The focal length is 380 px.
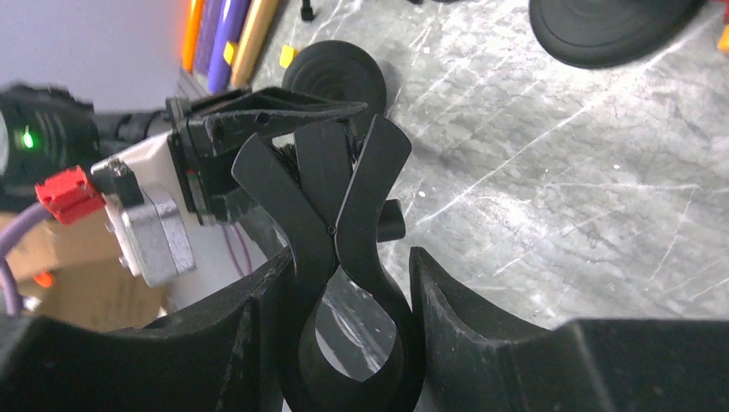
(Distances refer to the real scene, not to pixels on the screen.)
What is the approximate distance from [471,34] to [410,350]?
0.31 metres

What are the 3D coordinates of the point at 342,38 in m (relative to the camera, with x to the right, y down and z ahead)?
(-0.027, -0.202, 0.449)

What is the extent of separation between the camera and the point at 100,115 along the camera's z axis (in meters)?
0.26

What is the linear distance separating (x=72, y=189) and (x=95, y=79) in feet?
2.29

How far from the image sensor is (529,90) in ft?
0.99

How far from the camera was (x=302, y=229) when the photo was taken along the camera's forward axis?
0.392 feet

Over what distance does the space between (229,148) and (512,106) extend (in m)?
0.23

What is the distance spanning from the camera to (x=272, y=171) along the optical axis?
0.12 m

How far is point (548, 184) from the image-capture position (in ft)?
0.98

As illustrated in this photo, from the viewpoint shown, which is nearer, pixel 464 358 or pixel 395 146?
pixel 464 358

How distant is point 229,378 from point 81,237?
0.85 meters

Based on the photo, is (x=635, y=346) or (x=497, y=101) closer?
(x=635, y=346)

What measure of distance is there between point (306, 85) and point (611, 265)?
0.32 m

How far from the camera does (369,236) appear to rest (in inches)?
4.75

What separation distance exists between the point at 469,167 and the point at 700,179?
163 millimetres

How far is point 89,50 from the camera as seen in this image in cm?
66.6

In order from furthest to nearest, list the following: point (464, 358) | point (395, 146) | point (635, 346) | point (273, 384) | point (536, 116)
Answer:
point (536, 116), point (395, 146), point (273, 384), point (464, 358), point (635, 346)

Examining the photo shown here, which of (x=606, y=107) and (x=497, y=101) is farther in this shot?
(x=497, y=101)

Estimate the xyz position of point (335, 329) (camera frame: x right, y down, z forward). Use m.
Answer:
(-0.038, 0.161, 0.487)

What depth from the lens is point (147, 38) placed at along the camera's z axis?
711 millimetres

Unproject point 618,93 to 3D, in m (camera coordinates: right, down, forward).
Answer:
(0.181, -0.080, 0.261)

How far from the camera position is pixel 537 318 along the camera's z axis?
1.021ft

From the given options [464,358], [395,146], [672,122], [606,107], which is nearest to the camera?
[464,358]
